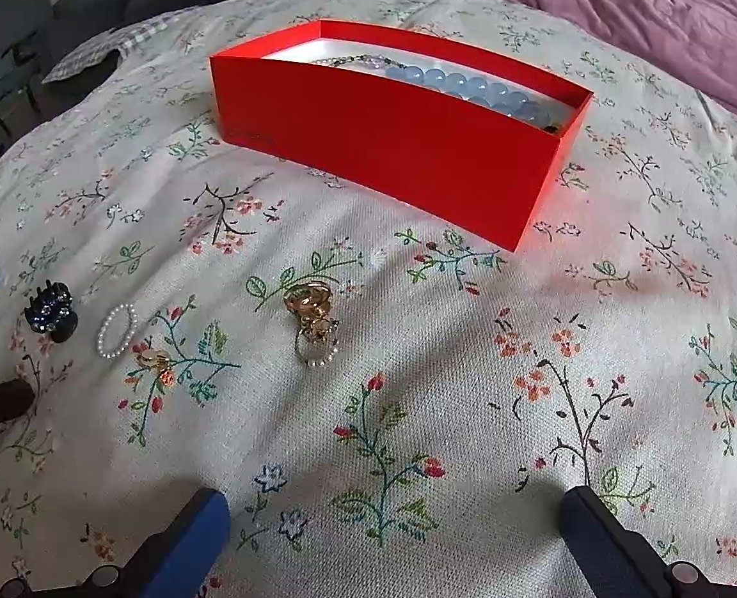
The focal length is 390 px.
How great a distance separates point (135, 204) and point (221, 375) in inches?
4.73

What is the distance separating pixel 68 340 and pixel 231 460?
3.70 inches

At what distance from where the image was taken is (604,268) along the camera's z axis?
0.150 m

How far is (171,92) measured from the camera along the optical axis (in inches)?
10.70

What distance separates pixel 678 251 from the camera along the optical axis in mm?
163

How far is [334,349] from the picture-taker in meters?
0.126

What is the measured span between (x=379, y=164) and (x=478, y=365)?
98mm

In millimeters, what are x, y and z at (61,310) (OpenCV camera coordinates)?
(-129, -3, 129)

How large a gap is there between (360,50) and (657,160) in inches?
8.39

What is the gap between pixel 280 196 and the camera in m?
0.168

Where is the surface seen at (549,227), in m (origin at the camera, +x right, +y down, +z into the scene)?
(0.082, -0.036, 0.168)

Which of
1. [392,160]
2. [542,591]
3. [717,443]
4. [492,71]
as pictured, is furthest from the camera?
[492,71]

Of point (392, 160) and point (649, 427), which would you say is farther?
point (392, 160)

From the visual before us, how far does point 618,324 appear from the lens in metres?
0.125

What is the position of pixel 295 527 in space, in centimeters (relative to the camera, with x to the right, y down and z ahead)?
(-2.0, 5.9, 8.9)

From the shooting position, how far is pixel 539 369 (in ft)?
0.378

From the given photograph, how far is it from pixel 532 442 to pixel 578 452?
0.61 inches

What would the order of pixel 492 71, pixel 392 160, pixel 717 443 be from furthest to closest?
pixel 492 71 > pixel 392 160 > pixel 717 443

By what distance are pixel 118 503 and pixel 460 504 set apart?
3.97 inches

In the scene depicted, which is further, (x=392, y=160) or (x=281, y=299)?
(x=392, y=160)

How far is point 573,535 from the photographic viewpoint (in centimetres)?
7.7

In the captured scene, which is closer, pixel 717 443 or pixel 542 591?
pixel 542 591

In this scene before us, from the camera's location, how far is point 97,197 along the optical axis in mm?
180
